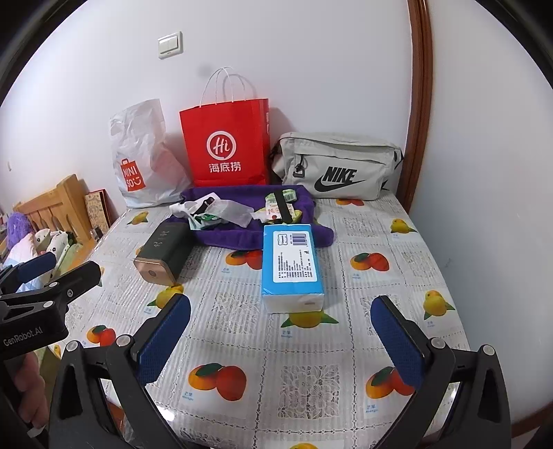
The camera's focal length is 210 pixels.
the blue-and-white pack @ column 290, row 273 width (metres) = 0.087
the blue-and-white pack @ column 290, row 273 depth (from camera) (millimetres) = 311
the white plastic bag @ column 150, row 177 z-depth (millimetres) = 501
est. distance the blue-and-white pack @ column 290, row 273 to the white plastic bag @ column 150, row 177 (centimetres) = 47.8
